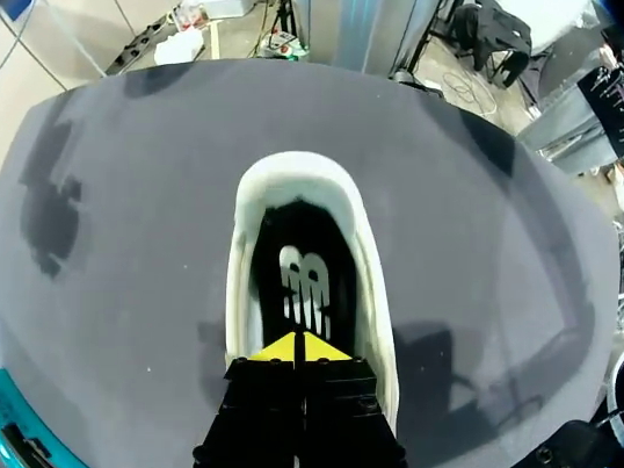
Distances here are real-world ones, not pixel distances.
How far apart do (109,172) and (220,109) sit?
0.494 ft

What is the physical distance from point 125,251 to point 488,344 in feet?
1.21

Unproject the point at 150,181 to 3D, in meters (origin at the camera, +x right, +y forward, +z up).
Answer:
(-0.161, 0.203, 0.054)

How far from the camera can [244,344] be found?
0.10m

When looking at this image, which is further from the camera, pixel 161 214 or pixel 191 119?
pixel 191 119

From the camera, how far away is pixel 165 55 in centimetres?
105.9

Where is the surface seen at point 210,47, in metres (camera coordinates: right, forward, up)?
(-0.697, 1.255, 1.338)

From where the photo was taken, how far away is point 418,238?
0.20 m

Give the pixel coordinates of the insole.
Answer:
(303, 235)

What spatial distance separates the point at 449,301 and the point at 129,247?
302mm

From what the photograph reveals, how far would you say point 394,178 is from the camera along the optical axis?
8.31 inches

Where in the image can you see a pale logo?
(303,286)

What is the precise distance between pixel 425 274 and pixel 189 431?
262 mm

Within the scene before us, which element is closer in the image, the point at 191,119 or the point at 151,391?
the point at 151,391

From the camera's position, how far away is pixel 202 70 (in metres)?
0.24

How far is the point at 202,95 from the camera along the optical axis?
0.23m

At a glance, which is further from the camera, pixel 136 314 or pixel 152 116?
pixel 152 116

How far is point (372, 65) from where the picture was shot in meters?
0.50

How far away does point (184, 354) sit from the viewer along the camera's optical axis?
6.72 inches
